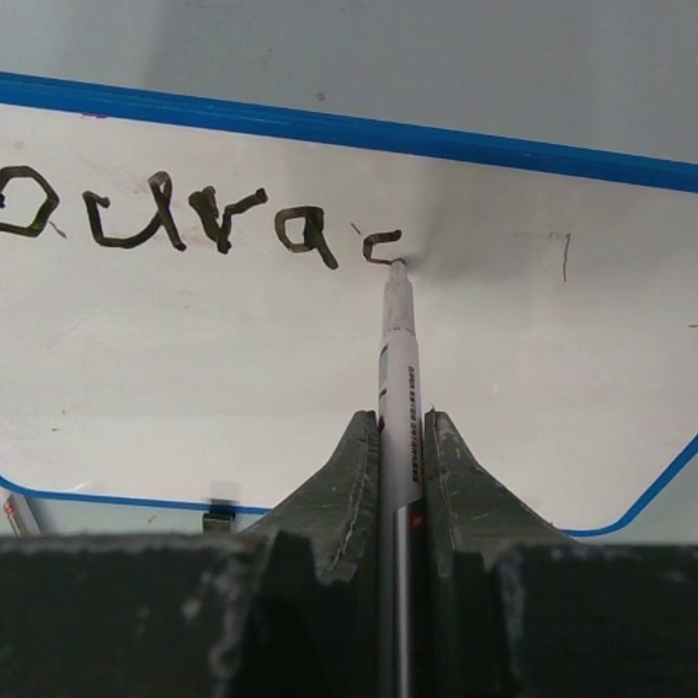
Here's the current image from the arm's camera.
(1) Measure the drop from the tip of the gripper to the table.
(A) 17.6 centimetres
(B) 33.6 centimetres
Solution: A
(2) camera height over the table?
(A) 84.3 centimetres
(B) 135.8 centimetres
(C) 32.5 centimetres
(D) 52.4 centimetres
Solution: C
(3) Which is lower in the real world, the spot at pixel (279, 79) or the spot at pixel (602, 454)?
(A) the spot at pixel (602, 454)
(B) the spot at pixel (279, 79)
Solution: B
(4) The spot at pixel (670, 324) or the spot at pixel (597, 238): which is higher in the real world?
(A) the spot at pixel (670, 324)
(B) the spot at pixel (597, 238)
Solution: B
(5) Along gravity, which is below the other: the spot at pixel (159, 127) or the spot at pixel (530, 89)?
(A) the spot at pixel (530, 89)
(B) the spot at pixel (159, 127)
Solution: A
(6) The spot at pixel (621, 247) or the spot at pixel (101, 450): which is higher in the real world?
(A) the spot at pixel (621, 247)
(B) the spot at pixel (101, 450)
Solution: A
